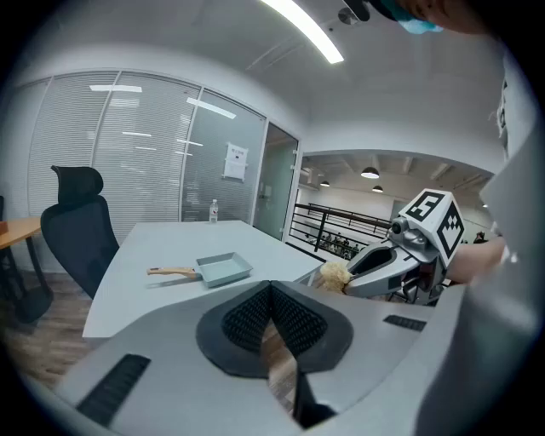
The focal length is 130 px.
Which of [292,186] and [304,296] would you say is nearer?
[304,296]

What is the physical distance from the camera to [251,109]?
1508mm

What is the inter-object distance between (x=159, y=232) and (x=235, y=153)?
134.8 centimetres

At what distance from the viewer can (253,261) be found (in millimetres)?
587

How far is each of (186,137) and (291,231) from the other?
2705 millimetres

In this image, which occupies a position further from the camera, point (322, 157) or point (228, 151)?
point (322, 157)

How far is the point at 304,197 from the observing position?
373.1cm

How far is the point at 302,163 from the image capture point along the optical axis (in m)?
3.06

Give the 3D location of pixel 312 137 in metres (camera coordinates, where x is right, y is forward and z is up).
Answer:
(0.872, 2.274, 1.632)

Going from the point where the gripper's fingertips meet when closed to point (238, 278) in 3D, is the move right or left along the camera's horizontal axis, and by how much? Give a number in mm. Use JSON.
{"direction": "left", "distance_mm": 122}

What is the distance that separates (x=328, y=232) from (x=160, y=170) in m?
2.71

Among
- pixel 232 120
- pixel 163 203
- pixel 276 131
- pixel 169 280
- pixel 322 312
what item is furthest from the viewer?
pixel 276 131

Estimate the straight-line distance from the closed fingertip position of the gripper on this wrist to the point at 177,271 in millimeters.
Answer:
395

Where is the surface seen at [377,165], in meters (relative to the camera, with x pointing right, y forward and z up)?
(2.438, 2.277, 1.188)

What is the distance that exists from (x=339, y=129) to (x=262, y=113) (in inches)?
54.09

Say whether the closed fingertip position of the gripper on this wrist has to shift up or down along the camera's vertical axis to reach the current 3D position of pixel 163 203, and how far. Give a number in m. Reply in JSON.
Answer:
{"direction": "up", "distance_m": 0.217}

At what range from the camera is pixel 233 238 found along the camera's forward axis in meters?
0.81

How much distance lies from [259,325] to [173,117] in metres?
1.80

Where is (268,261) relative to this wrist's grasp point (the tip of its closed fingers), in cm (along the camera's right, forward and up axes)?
(-1.3, 48.6, -15.7)

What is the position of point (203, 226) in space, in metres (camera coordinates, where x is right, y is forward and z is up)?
(-0.522, 0.937, -0.070)

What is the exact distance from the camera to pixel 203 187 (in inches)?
56.37

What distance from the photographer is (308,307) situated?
6.4cm

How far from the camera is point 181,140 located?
3.668 feet

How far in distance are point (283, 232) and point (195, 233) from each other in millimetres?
2089

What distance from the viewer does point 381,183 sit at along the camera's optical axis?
2431 mm

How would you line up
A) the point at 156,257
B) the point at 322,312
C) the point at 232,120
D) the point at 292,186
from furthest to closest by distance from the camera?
the point at 292,186 → the point at 232,120 → the point at 156,257 → the point at 322,312

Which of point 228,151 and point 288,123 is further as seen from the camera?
point 288,123
